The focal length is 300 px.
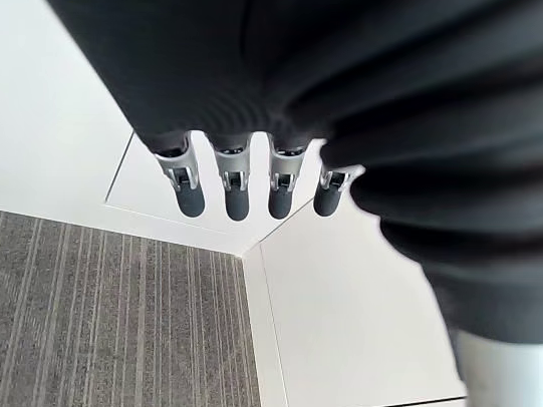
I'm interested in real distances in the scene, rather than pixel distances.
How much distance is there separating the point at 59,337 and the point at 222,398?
315 millimetres

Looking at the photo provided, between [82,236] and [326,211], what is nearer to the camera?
[326,211]

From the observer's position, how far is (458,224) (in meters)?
0.07

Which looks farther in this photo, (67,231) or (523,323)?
(67,231)

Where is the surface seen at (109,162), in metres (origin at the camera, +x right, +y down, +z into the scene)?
(-0.261, -0.065, 0.495)

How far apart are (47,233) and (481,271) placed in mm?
670

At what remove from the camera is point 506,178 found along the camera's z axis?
67 mm

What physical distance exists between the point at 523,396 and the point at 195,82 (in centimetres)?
14.4

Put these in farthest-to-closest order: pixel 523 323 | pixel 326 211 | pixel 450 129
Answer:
pixel 326 211, pixel 523 323, pixel 450 129

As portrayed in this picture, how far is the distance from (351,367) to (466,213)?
50.2 cm

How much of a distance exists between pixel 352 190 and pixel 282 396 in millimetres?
638

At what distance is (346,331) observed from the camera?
1.658ft

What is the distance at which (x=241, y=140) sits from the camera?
110 mm

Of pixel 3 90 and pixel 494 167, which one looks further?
pixel 3 90

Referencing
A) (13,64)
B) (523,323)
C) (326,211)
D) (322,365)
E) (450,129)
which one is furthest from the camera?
(322,365)

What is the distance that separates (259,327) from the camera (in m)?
0.70

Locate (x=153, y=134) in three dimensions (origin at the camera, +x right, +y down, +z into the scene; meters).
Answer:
(-0.035, -0.020, 0.092)

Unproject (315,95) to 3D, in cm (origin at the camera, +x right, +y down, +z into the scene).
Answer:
(1.0, -2.5, 7.1)

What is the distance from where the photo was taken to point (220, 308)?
692 millimetres

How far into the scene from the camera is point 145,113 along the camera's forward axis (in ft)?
0.27

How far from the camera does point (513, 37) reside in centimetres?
4.9

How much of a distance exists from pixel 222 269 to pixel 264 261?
111 mm

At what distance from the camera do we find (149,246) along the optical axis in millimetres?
671
